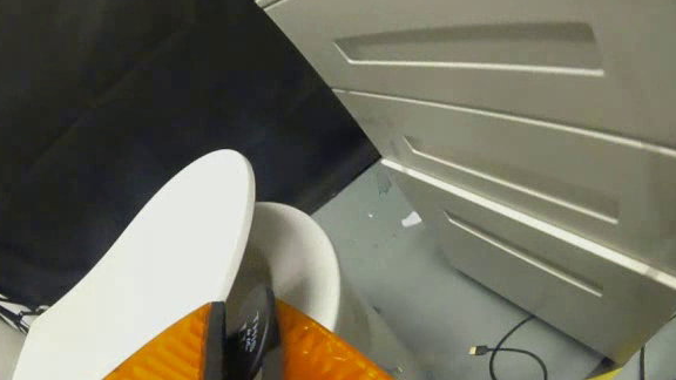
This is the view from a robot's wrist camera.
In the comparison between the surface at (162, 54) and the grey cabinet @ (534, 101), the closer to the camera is the grey cabinet @ (534, 101).
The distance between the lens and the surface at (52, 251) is 97.6 cm.
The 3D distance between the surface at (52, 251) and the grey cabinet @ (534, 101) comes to 131.0 cm.
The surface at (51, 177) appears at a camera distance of 85.5 cm.
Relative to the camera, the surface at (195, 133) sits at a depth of 98.8 cm.
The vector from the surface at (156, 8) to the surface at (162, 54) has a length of 13.8 cm.
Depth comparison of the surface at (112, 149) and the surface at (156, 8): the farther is the surface at (112, 149).
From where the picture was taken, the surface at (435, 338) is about 67.4 cm away.
